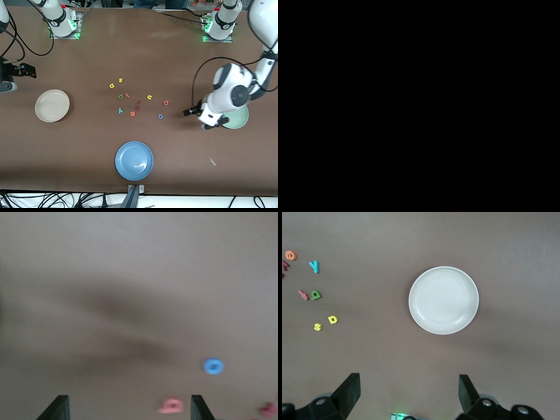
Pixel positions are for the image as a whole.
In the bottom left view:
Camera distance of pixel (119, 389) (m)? 0.308 m
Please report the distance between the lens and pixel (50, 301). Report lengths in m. 0.265 m
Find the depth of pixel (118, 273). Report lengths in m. 0.263 m
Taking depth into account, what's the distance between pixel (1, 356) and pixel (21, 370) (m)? 0.031 m
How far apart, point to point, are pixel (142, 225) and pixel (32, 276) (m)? 0.148 m
